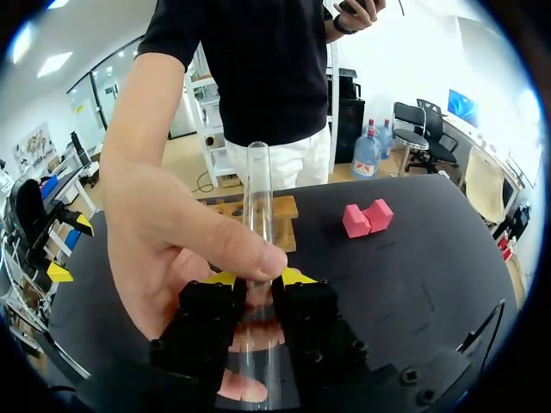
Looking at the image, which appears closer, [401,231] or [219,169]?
[401,231]

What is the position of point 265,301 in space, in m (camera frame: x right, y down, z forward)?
(0.001, 0.055, 0.088)

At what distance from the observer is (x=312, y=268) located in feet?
0.819

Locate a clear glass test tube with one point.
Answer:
[258,199]

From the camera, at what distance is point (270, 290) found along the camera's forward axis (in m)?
0.092

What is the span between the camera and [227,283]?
3.24 inches

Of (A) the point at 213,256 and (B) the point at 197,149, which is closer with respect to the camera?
(A) the point at 213,256

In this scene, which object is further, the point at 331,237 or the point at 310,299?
the point at 331,237

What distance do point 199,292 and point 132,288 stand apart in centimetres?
4.6

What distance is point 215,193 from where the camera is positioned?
66.24 inches

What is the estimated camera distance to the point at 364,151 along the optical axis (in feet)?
4.619

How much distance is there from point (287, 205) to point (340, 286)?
0.461ft

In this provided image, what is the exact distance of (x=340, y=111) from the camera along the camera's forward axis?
1420 millimetres

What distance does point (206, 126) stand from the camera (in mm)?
1376

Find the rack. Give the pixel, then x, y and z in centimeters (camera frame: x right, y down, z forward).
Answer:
(284,215), at (2.5, 1.9, 22.0)

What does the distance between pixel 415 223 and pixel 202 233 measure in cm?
39.3

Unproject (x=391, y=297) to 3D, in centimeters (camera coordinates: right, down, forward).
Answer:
(18.5, 14.1, 18.8)

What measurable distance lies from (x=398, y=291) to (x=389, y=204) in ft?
0.645

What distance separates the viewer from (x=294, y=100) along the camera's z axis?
0.401 m
